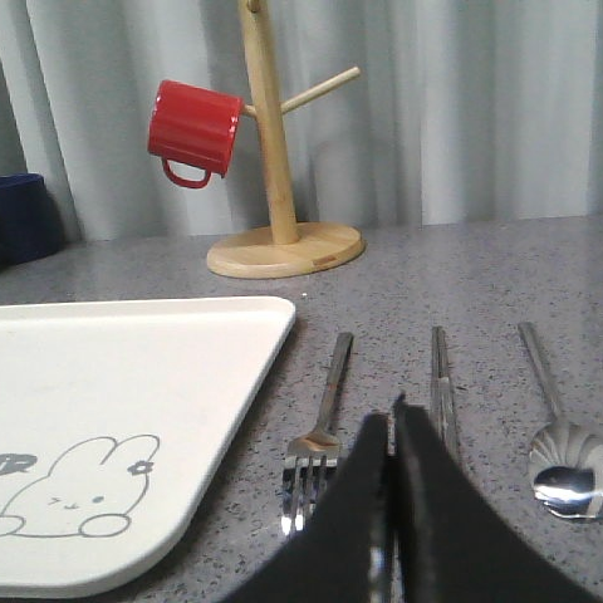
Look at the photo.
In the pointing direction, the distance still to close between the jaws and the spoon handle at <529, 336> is 10.3 inches.
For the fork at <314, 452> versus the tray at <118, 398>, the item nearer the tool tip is the fork.
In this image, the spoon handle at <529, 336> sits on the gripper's right.
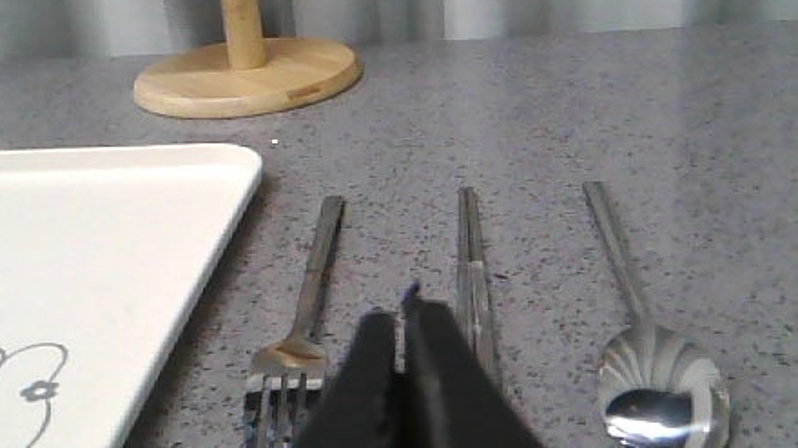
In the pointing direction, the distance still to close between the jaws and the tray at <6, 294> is 8.2 inches.
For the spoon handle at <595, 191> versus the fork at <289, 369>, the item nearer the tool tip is the fork.
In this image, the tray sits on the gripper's left.
